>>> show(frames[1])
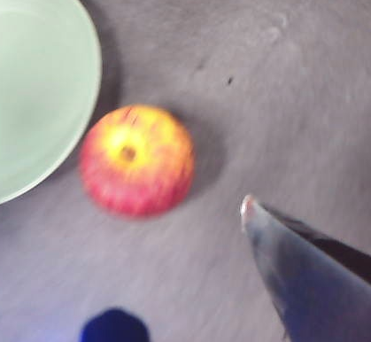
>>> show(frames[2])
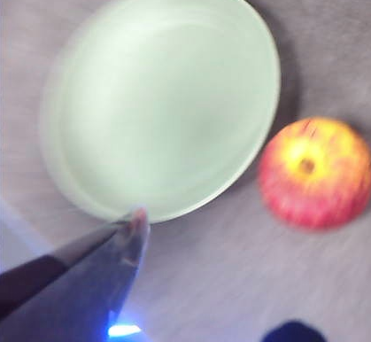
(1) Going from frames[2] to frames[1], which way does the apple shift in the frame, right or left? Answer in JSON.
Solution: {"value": "left"}
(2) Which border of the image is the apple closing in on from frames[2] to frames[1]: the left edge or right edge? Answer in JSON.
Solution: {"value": "left edge"}
